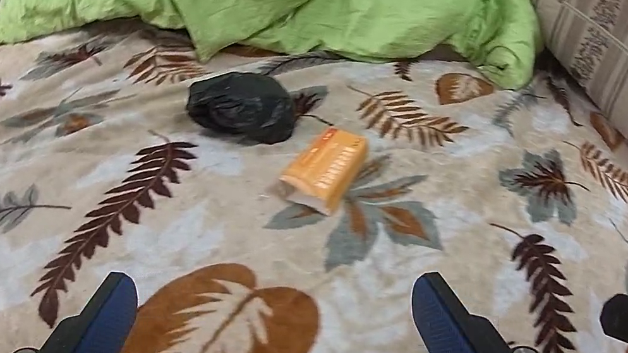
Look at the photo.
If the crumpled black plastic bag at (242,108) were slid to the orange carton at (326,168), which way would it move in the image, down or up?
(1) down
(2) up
1
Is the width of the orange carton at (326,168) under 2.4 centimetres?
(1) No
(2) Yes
1
